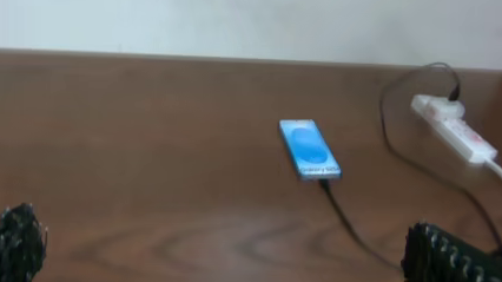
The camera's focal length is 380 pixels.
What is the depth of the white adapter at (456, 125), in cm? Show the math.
Real span ~ 17.3 cm
Edge pixels: (425, 95), (491, 159)
Span in pixels = sqrt((491 - 425)**2 + (159 - 95)**2) = 92 px
Distance = focal length * real span / span in pixels = 380 * 17.3 / 92 = 71.5 cm
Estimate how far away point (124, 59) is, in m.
0.914
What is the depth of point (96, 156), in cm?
61.7
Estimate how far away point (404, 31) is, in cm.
102.8
